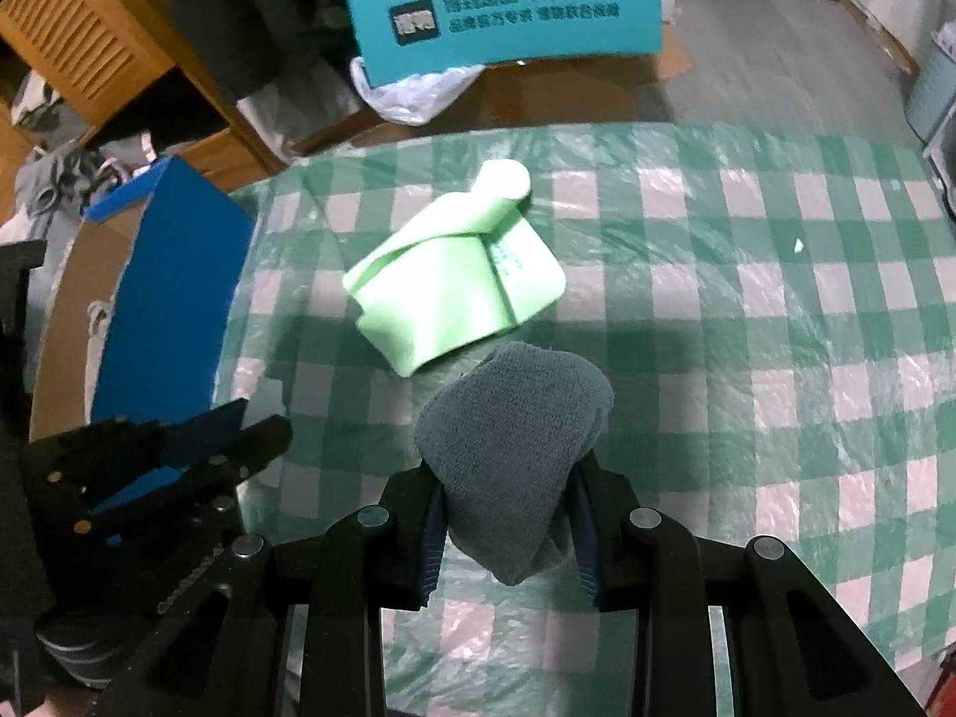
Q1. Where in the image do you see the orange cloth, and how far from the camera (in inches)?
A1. I don't see any orange cloth in this image.

